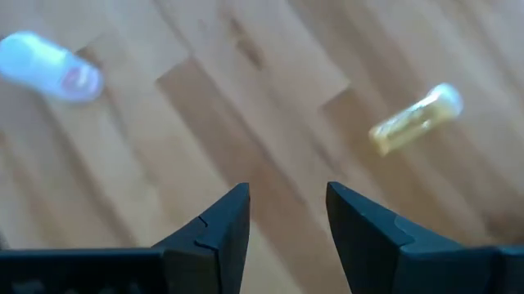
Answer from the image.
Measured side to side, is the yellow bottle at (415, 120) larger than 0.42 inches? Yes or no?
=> yes
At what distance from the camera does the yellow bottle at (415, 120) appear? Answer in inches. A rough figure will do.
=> 9 inches
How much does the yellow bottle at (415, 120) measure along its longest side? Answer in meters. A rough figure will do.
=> 0.08 meters
